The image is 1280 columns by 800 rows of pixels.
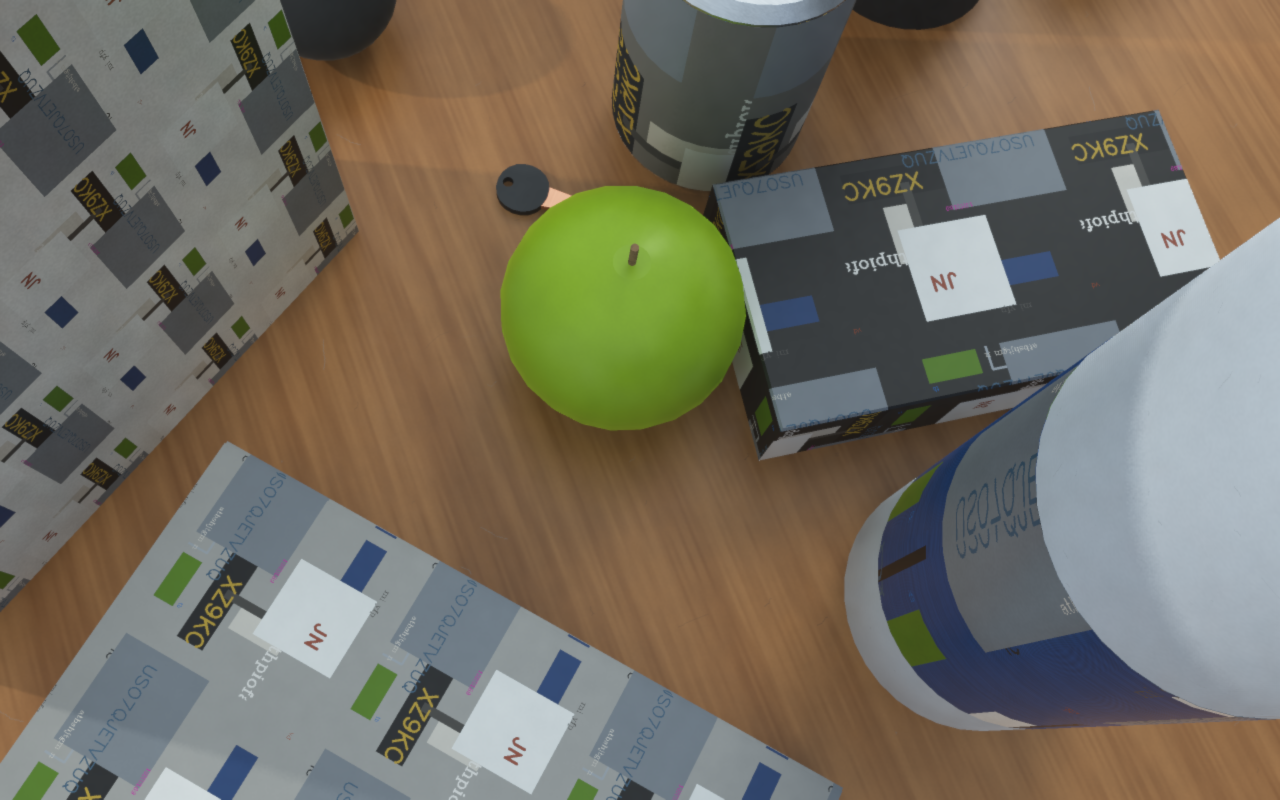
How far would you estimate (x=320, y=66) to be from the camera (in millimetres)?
426

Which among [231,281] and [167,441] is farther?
[167,441]

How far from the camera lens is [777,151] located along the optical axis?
40.6 centimetres

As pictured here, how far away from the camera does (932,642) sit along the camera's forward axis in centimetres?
31.1

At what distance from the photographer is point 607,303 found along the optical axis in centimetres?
32.9

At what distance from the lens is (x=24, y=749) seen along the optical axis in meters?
0.320

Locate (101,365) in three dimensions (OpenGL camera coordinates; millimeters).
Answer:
(-153, 10, -316)

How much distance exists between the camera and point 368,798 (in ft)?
1.063

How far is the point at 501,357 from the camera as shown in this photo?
1.304 feet

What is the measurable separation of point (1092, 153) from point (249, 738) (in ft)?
1.123

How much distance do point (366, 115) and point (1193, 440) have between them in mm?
330

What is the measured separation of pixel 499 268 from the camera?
408 mm

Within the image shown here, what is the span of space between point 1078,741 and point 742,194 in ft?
0.713

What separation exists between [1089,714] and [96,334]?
0.909 ft

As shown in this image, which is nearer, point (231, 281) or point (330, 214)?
point (231, 281)

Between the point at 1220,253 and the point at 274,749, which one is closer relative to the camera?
the point at 274,749

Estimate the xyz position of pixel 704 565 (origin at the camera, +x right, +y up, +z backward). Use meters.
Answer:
(0.022, -0.057, -0.382)
